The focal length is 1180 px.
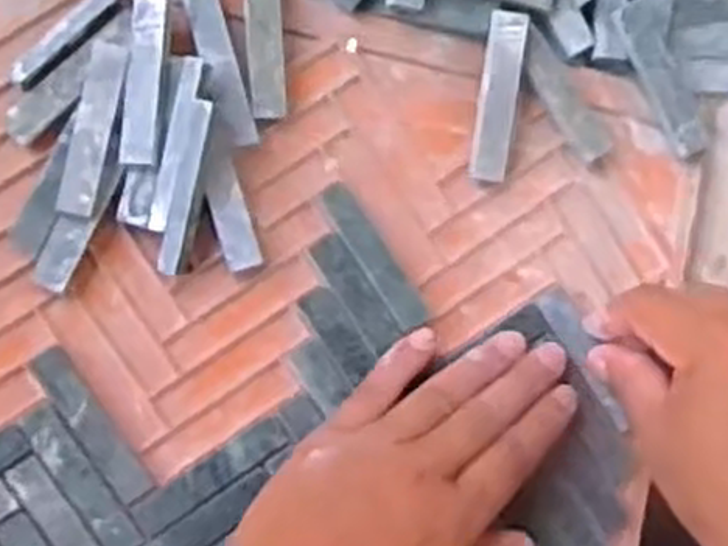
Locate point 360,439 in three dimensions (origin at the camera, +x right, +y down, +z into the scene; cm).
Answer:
(-0.1, 5.9, 41.4)

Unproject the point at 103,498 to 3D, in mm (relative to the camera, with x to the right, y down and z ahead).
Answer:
(-94, 82, 421)

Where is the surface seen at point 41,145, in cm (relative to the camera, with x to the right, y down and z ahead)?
(-11.8, -4.6, 43.7)

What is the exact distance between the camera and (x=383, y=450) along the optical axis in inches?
15.99

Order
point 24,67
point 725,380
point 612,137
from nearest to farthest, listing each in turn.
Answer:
1. point 725,380
2. point 24,67
3. point 612,137

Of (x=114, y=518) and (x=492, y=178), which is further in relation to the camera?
(x=492, y=178)

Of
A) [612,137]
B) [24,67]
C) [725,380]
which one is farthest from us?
[612,137]

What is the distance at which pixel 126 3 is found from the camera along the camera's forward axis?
1.450 feet

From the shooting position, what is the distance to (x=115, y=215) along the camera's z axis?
1.435 ft

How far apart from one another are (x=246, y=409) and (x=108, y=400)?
0.051 meters

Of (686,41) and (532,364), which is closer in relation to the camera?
(532,364)

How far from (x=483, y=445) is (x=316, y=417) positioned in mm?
64

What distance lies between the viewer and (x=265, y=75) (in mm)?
449

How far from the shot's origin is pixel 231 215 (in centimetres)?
44.1

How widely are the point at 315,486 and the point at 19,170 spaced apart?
158 mm

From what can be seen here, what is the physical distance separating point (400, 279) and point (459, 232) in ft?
0.110

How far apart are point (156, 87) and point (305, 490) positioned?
15.4 centimetres

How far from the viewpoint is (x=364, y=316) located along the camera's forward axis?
1.461 feet

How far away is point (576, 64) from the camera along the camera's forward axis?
1.562ft

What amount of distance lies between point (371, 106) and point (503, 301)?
0.091m

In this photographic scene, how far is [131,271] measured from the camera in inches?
17.34

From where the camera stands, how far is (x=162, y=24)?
1.430 feet
